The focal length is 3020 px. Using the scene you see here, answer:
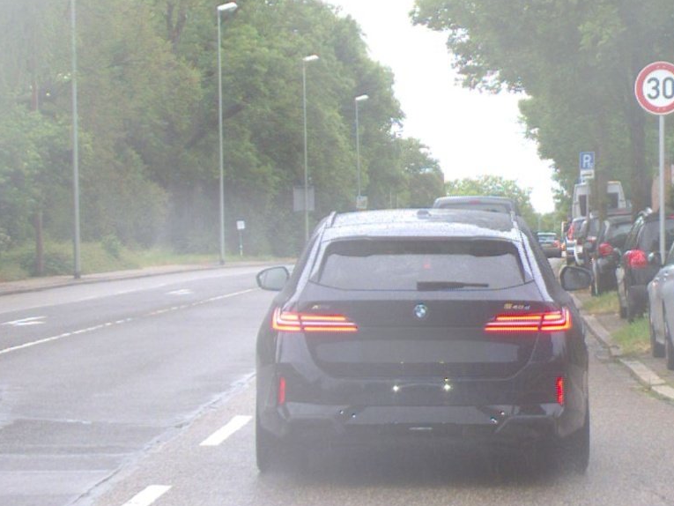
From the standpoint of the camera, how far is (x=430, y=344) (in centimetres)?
1593

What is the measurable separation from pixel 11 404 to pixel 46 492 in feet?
21.0

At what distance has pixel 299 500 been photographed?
15.7 m

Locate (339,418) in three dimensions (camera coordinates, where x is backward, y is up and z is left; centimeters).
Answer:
(-1597, -87, -1)

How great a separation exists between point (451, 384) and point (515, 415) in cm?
38

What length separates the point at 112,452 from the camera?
18017 millimetres

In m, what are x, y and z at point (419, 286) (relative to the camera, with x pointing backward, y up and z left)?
(-15.97, -0.18, -0.44)

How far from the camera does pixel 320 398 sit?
16034 millimetres

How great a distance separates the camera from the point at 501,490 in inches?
623

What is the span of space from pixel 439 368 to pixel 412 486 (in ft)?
2.08

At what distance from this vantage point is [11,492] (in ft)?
50.5

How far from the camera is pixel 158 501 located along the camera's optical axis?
48.7ft

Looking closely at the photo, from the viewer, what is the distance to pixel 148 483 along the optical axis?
16.0 metres

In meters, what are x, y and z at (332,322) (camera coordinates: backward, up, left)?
(-15.99, -0.36, 0.02)

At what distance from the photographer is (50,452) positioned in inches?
712
